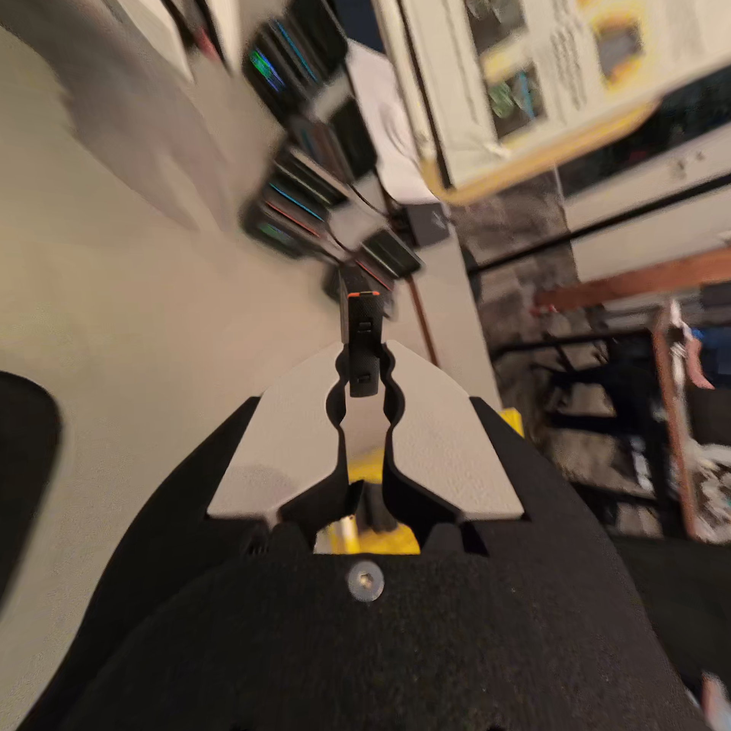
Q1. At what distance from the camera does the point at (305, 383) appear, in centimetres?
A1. 10.1 centimetres

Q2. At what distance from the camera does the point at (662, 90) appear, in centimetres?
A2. 28.8 centimetres

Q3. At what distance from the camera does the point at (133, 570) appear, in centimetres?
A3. 5.4 centimetres

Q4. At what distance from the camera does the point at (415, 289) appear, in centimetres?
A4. 48.7 centimetres

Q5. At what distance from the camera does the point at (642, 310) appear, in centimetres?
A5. 331.0 centimetres

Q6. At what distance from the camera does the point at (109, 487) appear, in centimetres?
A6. 23.0 centimetres

